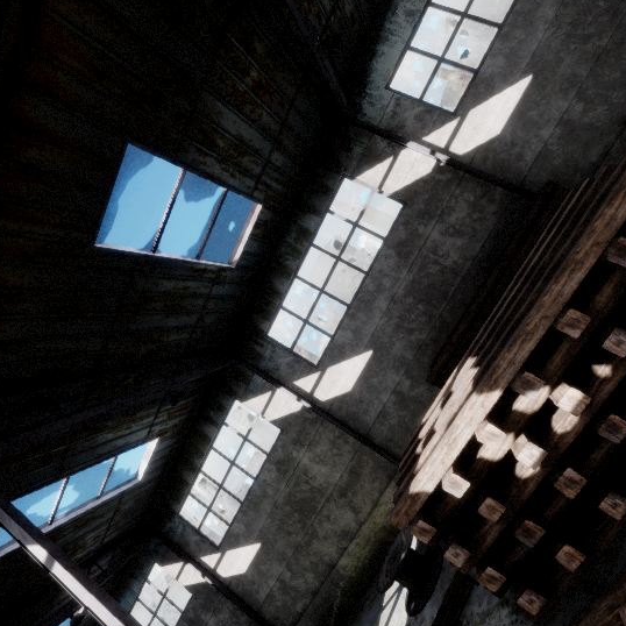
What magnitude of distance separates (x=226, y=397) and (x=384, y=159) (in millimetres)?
9044

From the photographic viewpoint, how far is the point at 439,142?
10.2 m

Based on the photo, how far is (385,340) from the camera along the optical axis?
11002 mm

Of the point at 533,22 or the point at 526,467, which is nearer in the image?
the point at 526,467

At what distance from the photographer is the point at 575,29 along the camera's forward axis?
9160 millimetres

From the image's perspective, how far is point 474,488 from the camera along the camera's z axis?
15.6 feet

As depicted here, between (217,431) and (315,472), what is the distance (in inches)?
150

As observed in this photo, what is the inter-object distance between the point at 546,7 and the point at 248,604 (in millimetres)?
19929

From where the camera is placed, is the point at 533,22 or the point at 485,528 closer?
the point at 485,528

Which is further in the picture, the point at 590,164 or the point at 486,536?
the point at 590,164

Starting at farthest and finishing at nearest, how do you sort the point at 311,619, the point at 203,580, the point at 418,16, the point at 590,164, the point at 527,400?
the point at 203,580
the point at 311,619
the point at 418,16
the point at 590,164
the point at 527,400

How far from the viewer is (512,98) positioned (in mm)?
9627

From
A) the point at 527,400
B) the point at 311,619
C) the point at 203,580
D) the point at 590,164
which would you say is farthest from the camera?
the point at 203,580

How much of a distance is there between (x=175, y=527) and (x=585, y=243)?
15.6 meters

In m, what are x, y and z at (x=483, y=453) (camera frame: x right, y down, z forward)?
(2.12, 1.75, 4.68)

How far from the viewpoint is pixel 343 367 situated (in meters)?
11.4

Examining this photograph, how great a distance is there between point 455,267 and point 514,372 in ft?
20.9

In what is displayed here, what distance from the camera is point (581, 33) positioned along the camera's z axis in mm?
9129

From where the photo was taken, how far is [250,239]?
10.6 meters

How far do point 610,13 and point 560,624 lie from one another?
477 inches

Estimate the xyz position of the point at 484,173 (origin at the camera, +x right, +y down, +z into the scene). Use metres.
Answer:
(4.35, -3.53, 9.71)

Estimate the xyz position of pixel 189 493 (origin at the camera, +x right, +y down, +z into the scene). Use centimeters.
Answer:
(-465, 679, 1364)

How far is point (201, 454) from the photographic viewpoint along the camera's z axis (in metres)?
13.2
